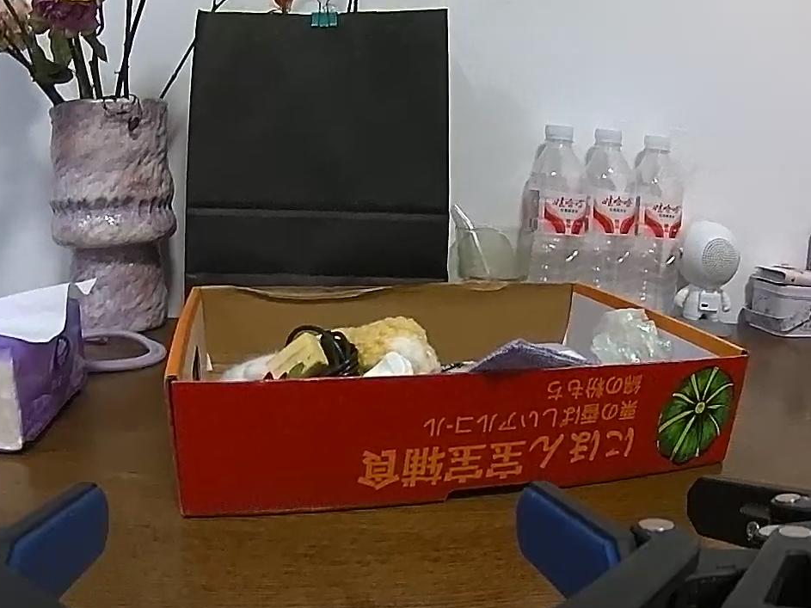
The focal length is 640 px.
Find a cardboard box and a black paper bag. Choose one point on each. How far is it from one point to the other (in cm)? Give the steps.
Cardboard box: pixel (343, 440), depth ≈ 29.5 cm
Black paper bag: pixel (315, 130), depth ≈ 59.6 cm
Gap across the image ≈ 24.3 cm
Depth gap = 59.6 - 29.5 = 30.1 cm
Straight-line distance = √(gap across the image² + depth gap²) = √(24.3² + 30.1²) = 38.7 cm
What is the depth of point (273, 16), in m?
0.583
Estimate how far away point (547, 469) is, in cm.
31.7
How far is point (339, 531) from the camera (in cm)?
29.0
